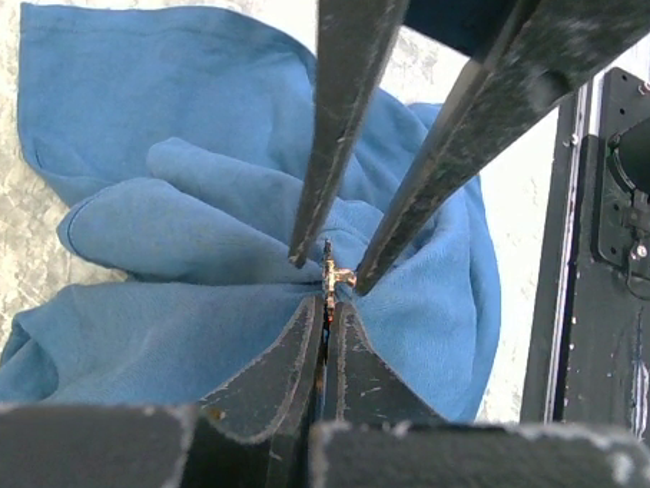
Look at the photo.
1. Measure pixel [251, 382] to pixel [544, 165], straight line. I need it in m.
0.415
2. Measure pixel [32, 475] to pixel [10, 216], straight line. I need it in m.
0.326
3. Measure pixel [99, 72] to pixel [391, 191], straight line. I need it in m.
0.199
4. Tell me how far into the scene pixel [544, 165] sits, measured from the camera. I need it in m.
0.449
